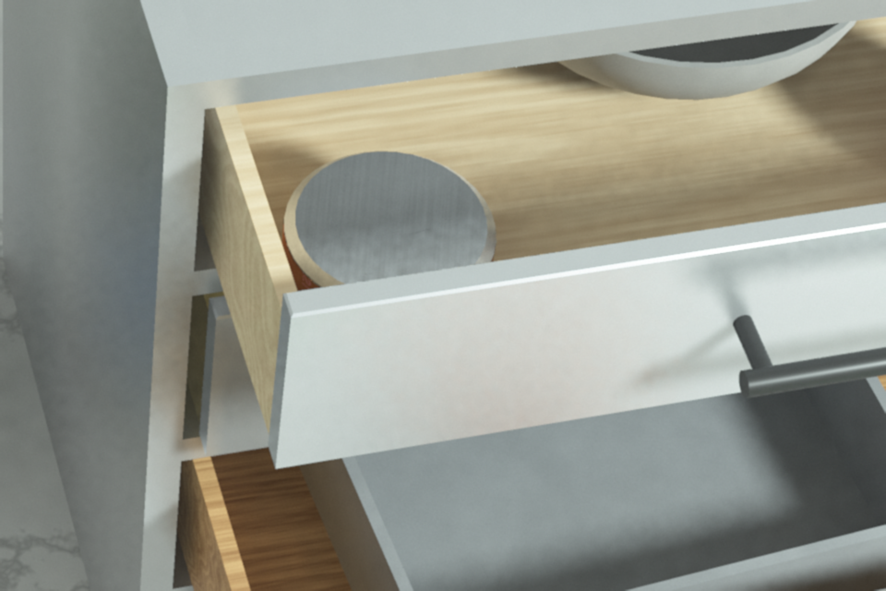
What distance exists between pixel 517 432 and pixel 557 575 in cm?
8.5

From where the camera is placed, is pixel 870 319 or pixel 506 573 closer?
pixel 870 319

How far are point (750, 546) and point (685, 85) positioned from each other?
27.4 cm

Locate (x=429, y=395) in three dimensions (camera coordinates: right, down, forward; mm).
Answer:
(-5, 38, 1263)

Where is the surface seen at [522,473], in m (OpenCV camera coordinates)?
(0.038, 0.084, 1.556)

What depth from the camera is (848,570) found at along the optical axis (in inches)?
58.60

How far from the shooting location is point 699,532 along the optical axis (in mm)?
1544

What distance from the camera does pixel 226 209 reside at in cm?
129.8

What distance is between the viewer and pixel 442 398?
126.6 cm

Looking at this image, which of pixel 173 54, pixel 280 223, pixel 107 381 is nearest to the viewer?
pixel 173 54

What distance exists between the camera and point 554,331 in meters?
1.25

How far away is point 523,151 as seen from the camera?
4.568 ft

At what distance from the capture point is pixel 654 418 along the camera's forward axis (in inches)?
62.44

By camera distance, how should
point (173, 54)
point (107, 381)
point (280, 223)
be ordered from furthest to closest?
point (107, 381)
point (280, 223)
point (173, 54)

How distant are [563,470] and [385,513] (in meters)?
0.09

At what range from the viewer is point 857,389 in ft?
5.08

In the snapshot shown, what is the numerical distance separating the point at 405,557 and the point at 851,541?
0.672 feet

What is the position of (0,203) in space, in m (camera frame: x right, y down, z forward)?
(-0.243, -0.050, 1.809)

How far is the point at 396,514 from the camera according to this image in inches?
60.34

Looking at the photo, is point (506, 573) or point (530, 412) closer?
point (530, 412)

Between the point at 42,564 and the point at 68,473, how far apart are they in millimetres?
48

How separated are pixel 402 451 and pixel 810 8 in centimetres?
34.7
